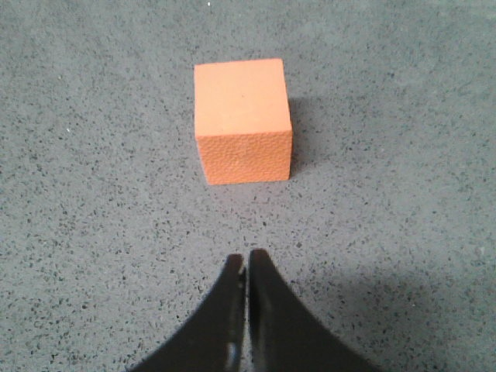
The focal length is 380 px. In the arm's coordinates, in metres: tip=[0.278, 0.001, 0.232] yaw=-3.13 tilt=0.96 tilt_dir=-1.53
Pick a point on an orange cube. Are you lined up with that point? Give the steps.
Orange cube: at (243, 131)
Going straight down, the gripper lands at: (266, 354)
Offset right in the picture ≈ -0.007 m
Offset up in the picture ≈ 0.111 m
Picture right, in the arm's axes = (cos(yaw), sin(yaw)) = (cos(-3.13), sin(-3.13)) = (-1.000, -0.012)
Picture up, in the arm's axes = (-sin(yaw), cos(yaw)) = (0.012, -1.000)
Move = offset right × picture right + offset up × picture up = -0.007 × (-1.000, -0.012) + 0.111 × (0.012, -1.000) = (0.008, -0.111) m
Goal = tip + move = (0.278, 0.001) + (0.008, -0.111) = (0.286, -0.110) m
Length of the move = √(0.008² + (-0.111)²) = 0.111 m
Lined up (within 0.02 m)? 0.111 ≥ 0.02, so no
